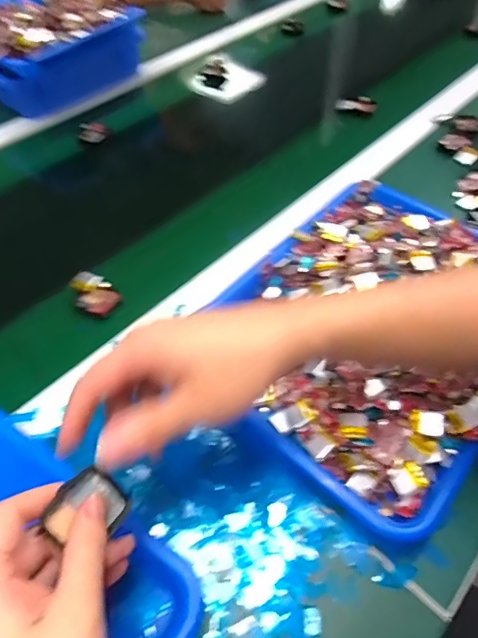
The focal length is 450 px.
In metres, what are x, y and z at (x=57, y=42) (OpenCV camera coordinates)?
(-0.247, -0.376, 0.613)

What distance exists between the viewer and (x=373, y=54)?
1541mm

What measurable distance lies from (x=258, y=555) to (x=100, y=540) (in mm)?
129

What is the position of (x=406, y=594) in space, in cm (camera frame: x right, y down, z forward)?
(11.3, 18.6, 30.5)

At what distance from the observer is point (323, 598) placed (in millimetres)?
306

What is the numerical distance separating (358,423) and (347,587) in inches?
4.48

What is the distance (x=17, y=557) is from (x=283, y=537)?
179 millimetres

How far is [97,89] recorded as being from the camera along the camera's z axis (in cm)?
72.6

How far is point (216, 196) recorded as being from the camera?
1.012 m

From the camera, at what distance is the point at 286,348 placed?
0.814 ft

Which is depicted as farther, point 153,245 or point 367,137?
point 367,137

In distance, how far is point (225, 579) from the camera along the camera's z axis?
311 mm

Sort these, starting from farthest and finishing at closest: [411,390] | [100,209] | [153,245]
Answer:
[153,245] > [100,209] > [411,390]

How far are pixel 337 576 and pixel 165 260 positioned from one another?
814mm

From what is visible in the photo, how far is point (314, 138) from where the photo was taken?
1.299 meters

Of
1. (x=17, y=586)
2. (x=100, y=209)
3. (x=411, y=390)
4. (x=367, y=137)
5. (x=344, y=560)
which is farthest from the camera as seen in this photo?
(x=367, y=137)

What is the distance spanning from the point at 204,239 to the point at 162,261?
0.354 feet

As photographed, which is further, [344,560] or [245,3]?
[245,3]

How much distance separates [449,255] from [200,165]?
1.349 m

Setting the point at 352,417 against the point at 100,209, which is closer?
the point at 352,417

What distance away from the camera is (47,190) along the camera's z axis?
30.65 inches

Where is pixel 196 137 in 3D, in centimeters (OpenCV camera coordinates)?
(-15.2, -64.0, 159.0)

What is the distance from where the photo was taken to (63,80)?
676 millimetres
